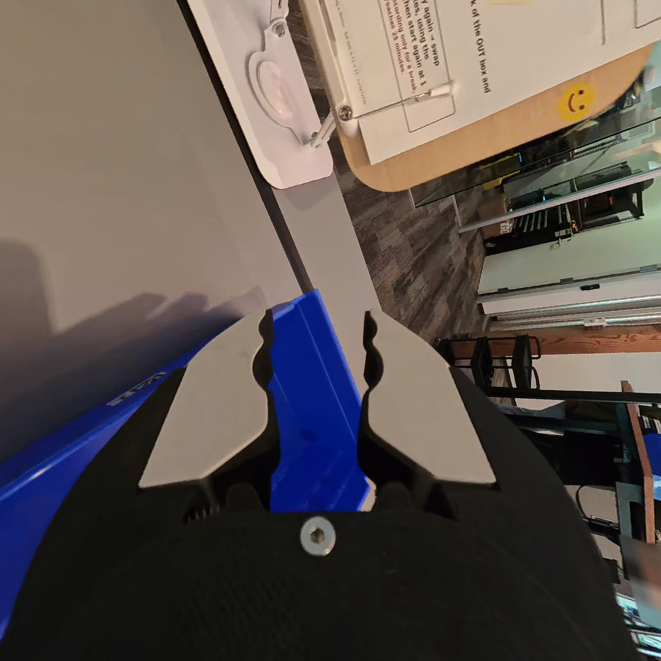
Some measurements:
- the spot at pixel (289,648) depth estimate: 3.9 centimeters.
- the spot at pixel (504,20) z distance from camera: 22.8 centimeters.
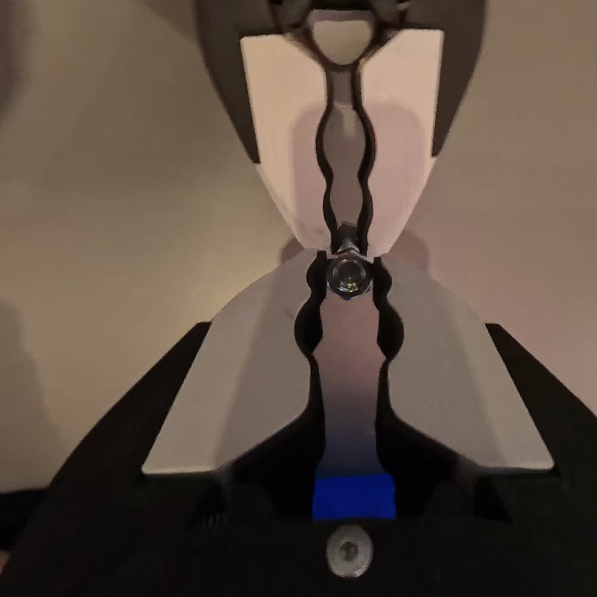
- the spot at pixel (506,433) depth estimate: 6.6 centimeters.
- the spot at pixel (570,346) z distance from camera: 26.7 centimeters.
